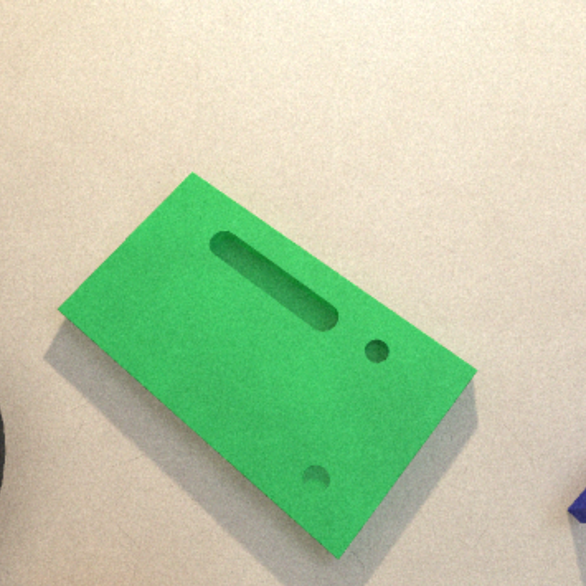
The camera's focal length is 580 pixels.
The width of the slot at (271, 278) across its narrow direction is 0.018 metres.
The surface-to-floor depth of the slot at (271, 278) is 0.012 metres.
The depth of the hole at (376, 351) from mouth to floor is 0.009 metres.
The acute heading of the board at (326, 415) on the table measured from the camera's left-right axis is 39 deg.
